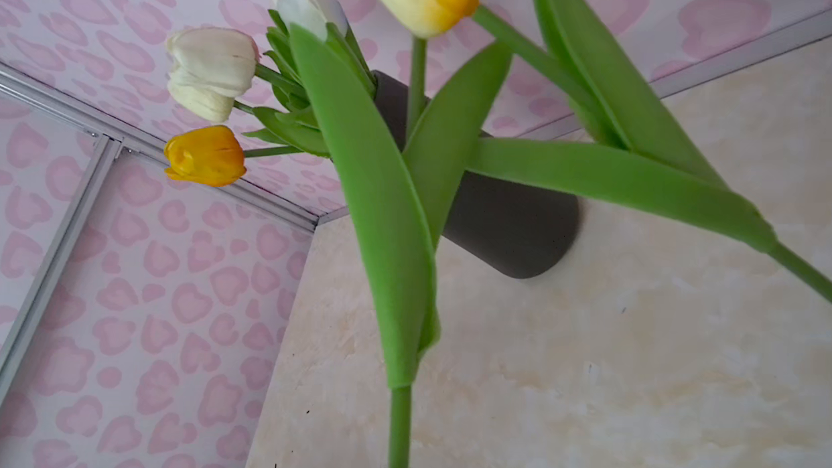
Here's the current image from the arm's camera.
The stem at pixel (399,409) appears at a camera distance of 10cm.
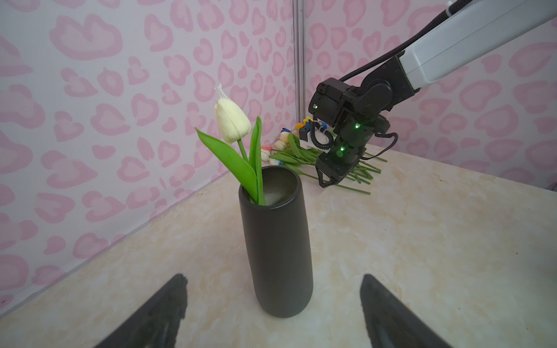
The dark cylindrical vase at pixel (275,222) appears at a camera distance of 20cm.
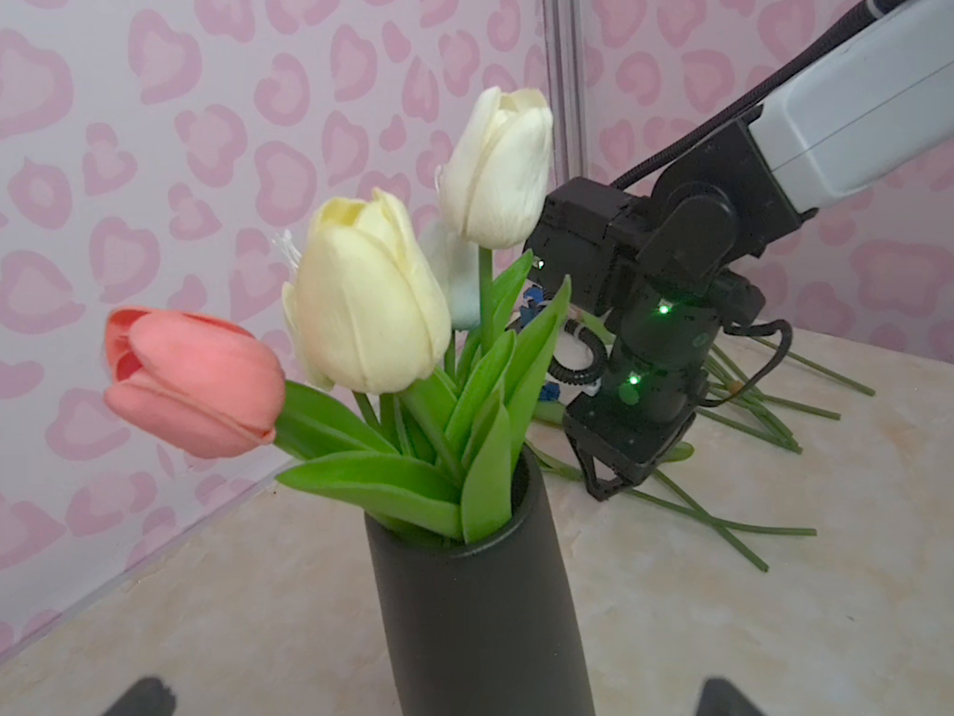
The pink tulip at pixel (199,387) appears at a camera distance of 15cm.
